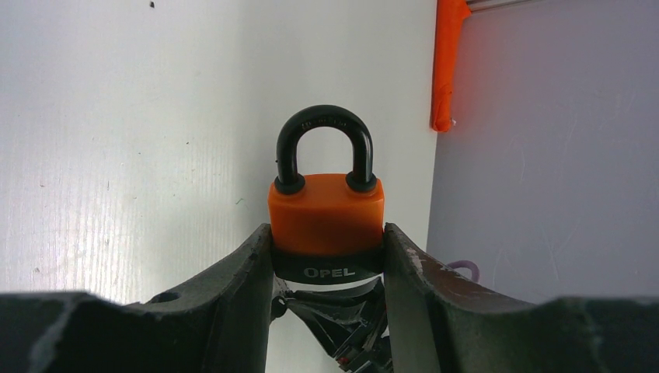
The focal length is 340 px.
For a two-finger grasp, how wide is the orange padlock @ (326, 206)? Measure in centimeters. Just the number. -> 4.0
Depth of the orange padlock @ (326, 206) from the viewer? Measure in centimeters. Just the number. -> 11.6
